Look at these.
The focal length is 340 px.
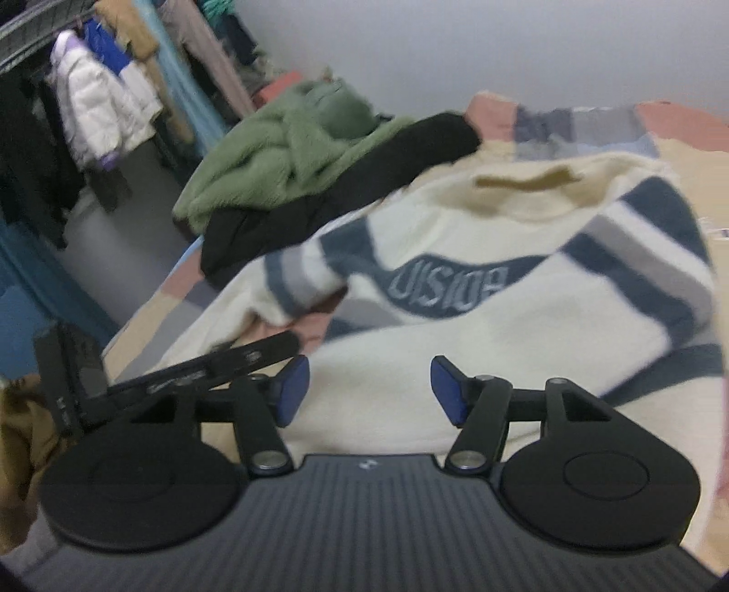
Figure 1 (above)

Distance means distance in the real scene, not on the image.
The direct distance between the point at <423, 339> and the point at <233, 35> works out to 1.944 meters.
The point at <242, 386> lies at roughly 0.090 meters from the camera.
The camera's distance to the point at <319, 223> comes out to 0.649 meters.
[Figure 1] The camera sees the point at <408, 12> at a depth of 1.347 meters.
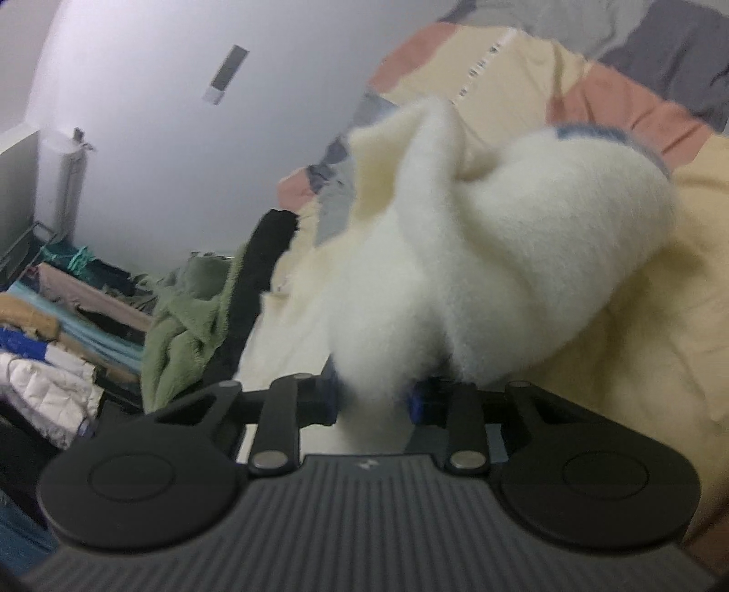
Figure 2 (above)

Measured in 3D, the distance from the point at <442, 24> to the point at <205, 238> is 1.972 meters.
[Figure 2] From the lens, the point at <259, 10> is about 1.238 meters away.
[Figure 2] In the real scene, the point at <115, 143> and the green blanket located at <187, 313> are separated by 1.623 meters, point to point.
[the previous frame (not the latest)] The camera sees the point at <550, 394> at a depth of 0.078 meters.
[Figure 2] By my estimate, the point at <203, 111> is 1.555 meters from the camera.
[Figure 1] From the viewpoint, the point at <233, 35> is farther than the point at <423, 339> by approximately 1.065 meters.
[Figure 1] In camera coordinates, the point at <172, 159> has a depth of 1.381 meters.
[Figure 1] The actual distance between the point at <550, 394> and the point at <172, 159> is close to 1.770 meters.
